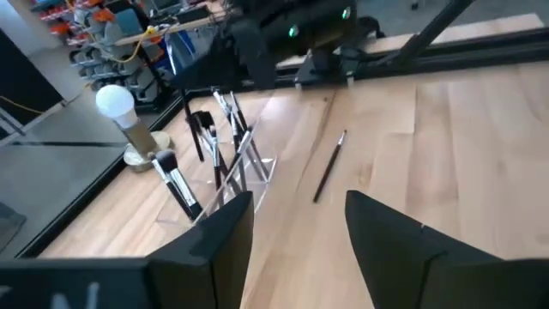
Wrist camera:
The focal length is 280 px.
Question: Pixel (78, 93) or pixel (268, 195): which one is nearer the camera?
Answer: Pixel (268, 195)

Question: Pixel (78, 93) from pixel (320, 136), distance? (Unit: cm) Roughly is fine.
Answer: 464 centimetres

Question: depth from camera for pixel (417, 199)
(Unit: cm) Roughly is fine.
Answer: 30 centimetres

